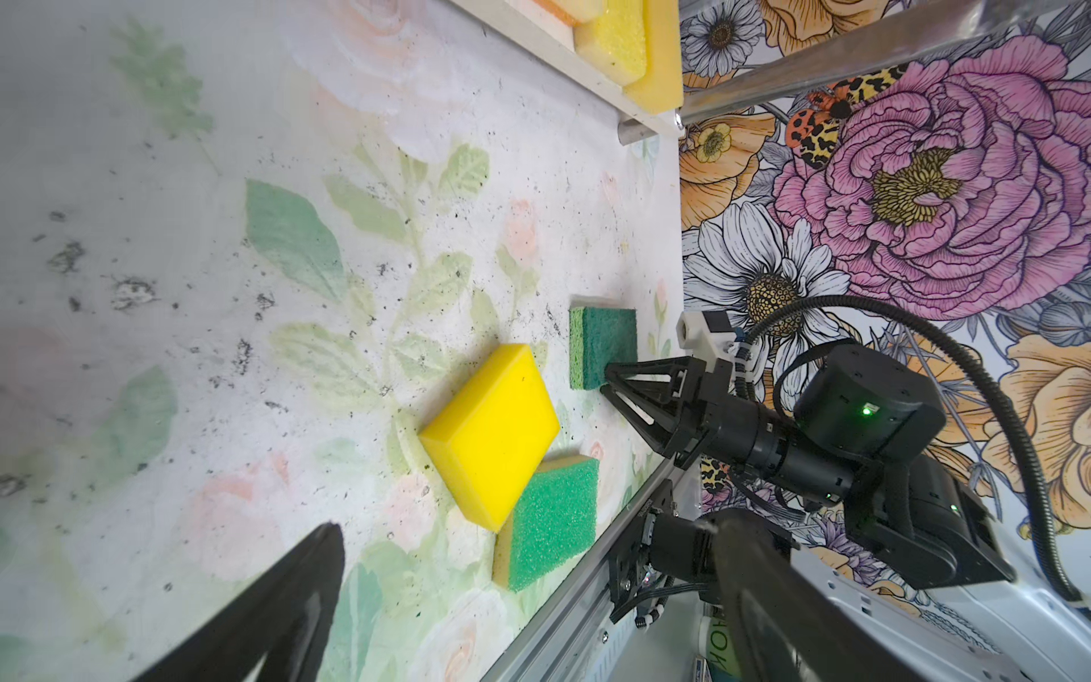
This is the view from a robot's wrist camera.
The estimated width of the yellow sponge is 8.6 cm.
